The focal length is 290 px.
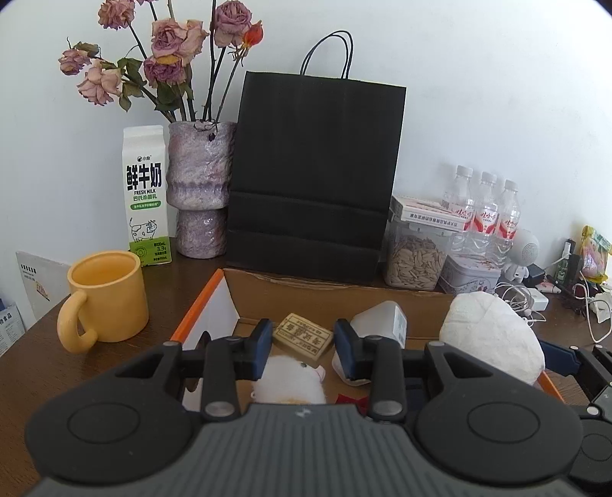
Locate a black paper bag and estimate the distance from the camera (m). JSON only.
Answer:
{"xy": [314, 176], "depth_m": 0.423}

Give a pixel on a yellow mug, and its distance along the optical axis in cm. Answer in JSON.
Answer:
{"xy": [105, 296], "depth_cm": 24.0}

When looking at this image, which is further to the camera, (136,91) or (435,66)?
(435,66)

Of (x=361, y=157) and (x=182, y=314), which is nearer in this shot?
(x=182, y=314)

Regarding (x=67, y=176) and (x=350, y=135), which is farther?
(x=67, y=176)

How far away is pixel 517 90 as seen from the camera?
1.348 feet

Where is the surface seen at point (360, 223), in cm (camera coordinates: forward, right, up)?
(43.9, 8.7, 5.0)

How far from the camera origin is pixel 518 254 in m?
0.492

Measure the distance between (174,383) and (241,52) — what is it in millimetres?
340

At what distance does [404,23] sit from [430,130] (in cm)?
23.0

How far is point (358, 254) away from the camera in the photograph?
456 mm

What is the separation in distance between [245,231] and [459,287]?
1.240ft

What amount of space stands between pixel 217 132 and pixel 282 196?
0.148 meters

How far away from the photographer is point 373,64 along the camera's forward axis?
437 millimetres

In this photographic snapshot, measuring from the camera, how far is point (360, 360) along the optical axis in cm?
9.7

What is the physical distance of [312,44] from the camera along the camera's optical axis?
1.409ft

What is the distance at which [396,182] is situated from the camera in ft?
1.706

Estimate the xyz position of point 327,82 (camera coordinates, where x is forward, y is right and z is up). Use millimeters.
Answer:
(374, 34, 261)

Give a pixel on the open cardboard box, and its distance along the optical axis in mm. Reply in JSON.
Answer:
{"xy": [337, 296], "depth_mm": 317}

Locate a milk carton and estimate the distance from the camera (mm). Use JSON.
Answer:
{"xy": [145, 195], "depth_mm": 394}

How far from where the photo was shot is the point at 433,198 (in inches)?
20.62
